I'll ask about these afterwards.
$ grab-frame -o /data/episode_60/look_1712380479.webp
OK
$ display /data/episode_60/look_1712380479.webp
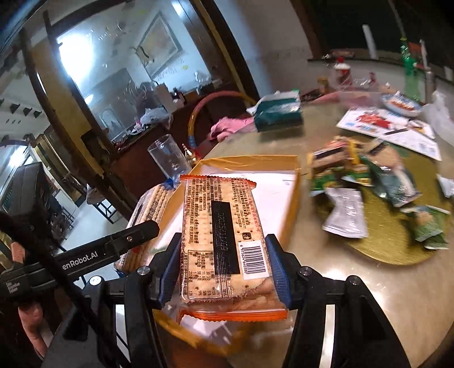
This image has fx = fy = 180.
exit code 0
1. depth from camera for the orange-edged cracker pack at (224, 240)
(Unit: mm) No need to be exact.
109 millimeters
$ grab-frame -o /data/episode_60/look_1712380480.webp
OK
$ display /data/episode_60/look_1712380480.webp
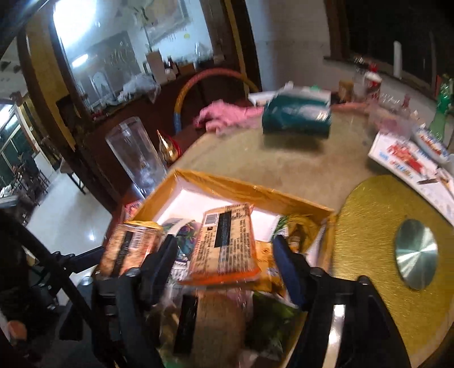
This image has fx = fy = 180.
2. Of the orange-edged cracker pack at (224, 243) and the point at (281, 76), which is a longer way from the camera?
The point at (281, 76)
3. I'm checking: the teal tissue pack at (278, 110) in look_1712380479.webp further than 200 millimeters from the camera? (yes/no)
Yes
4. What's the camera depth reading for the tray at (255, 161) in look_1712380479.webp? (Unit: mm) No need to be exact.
330 millimeters
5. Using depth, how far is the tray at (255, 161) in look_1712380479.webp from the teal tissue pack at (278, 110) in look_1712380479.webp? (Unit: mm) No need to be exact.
201 millimeters
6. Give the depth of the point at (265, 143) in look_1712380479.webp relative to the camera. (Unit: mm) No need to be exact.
484 millimeters
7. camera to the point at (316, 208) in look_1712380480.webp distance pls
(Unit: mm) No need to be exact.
168 millimeters
